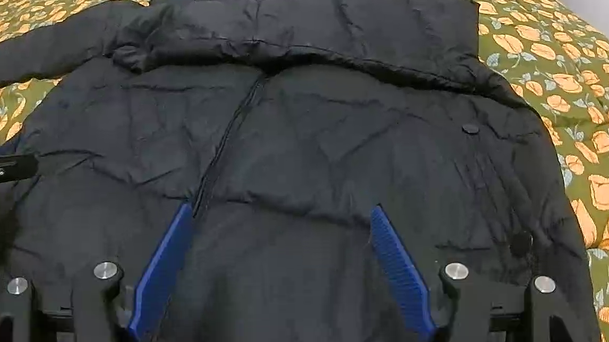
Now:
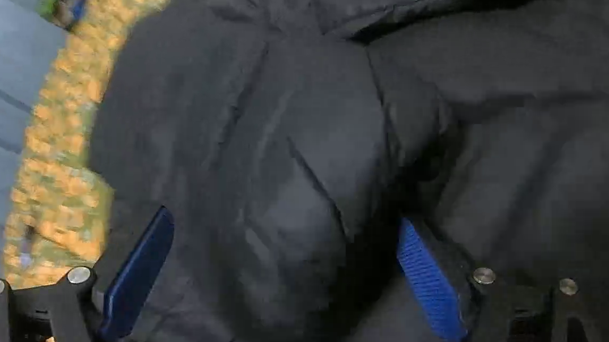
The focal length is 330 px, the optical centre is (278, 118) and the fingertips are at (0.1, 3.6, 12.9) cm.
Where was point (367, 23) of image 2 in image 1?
[315, 52]
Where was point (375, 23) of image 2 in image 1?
[319, 54]
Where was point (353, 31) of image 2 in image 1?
[305, 52]
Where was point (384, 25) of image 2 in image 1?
[324, 58]
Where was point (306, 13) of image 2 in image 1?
[281, 35]
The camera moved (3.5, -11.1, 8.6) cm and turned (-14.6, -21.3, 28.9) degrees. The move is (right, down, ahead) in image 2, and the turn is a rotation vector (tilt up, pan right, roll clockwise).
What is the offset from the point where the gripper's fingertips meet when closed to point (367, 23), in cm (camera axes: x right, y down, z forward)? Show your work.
Same point in image 1: (315, 52)
Lens distortion: small
With the camera's turn undone = (315, 52) rotated by (14.6, 21.3, -28.9) degrees = (386, -98)
Disparity in y = -98 - 23 = -121 px
Pixels from centre = -98 - 118 = -216 px
Depth = (focal length × move down - pixels from centre × move ahead) / disparity = (330 × (-11.1) - (-216) × 8.6) / (-121) = (-3663 - (-1857.6)) / (-121) = -1805.4 / (-121) = 14.9 cm
Right of the camera ≈ 4.2 cm
Down from the camera ≈ -4.5 cm
Offset = (right, down, depth) - fingertips = (4.2, -4.5, 14.9) - (0.1, 3.6, 12.9) = (4.1, -8.1, 2.0) cm
If I closed now, would that point be between the fingertips? no
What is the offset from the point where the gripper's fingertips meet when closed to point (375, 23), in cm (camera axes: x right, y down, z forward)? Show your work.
Same point in image 1: (319, 54)
Lens distortion: small
With the camera's turn undone = (319, 54) rotated by (14.6, 21.3, -28.9) degrees = (392, -99)
Disparity in y = -99 - 23 = -122 px
Pixels from centre = -99 - 118 = -217 px
Depth = (focal length × move down - pixels from centre × move ahead) / disparity = (330 × (-11.1) - (-217) × 8.6) / (-122) = (-3663 - (-1866.2)) / (-122) = -1796.8 / (-122) = 14.7 cm
Right of the camera ≈ 4.6 cm
Down from the camera ≈ -4.5 cm
Offset = (right, down, depth) - fingertips = (4.6, -4.5, 14.7) - (0.1, 3.6, 12.9) = (4.5, -8.1, 1.8) cm
If I closed now, would that point be between the fingertips? no
